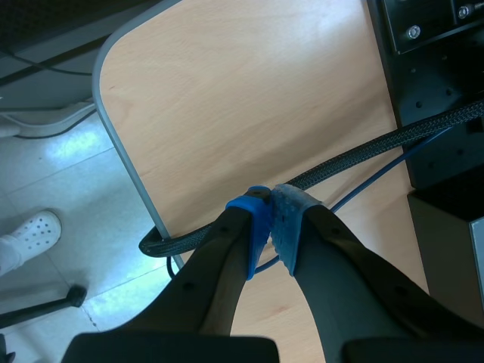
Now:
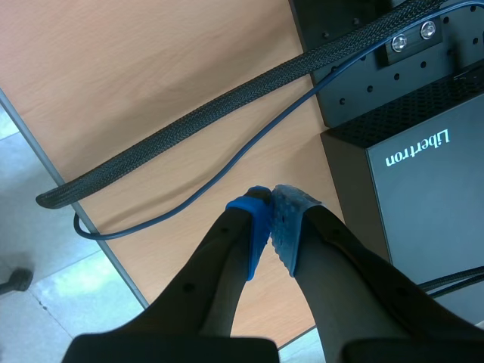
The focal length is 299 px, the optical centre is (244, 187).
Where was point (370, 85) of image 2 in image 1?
[460, 149]
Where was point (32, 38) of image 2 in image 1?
[158, 113]
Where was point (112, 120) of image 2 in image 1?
[216, 181]
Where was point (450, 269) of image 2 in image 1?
out of view
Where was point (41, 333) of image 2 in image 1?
hidden
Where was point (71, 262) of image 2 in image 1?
[121, 282]
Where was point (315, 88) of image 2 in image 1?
[406, 154]
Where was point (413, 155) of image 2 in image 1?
out of view
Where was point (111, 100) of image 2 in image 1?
[217, 164]
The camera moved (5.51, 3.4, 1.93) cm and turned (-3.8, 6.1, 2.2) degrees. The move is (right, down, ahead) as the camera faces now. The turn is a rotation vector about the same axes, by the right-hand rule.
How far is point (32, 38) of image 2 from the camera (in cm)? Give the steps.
Match in image 1: (158, 113)
Lens distortion: small
Corrected for the turn = (158, 113) rotated by (3.8, -6.1, -2.2) degrees = (117, 92)
Disparity in x = 117 - 32 = 85 px
Pixels from centre = 117 - 244 = -127 px
Depth = (focal length * move right - pixels from centre * move ahead) / disparity = (299 * 5.51 - (-127) * 1.93) / 85 = (1647.49 - (-245.11)) / 85 = 1892.6 / 85 = 22.3 cm
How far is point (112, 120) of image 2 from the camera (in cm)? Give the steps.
Match in image 1: (216, 181)
Lens distortion: small
Corrected for the turn = (216, 181) rotated by (3.8, -6.1, -2.2) degrees = (183, 163)
Disparity in x = 183 - 112 = 71 px
Pixels from centre = 183 - 244 = -61 px
Depth = (focal length * move right - pixels from centre * move ahead) / disparity = (299 * 5.51 - (-61) * 1.93) / 71 = (1647.49 - (-117.73)) / 71 = 1765.22 / 71 = 24.9 cm
